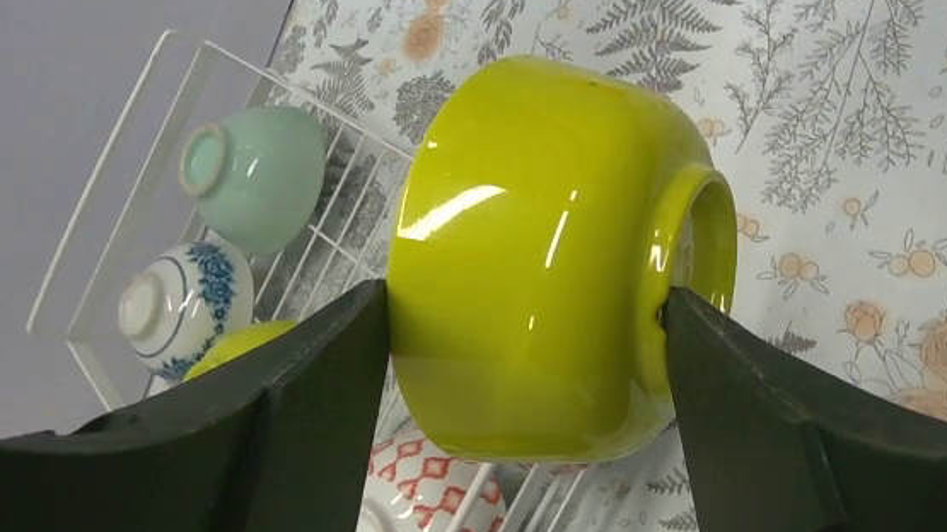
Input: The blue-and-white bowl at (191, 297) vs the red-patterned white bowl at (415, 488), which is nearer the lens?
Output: The red-patterned white bowl
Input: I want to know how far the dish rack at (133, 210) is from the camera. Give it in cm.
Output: 52.0 cm
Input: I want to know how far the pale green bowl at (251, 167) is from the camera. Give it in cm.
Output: 46.0 cm
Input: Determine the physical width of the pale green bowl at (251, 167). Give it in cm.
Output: 10.1 cm
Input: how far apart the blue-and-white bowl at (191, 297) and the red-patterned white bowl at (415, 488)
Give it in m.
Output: 0.244 m
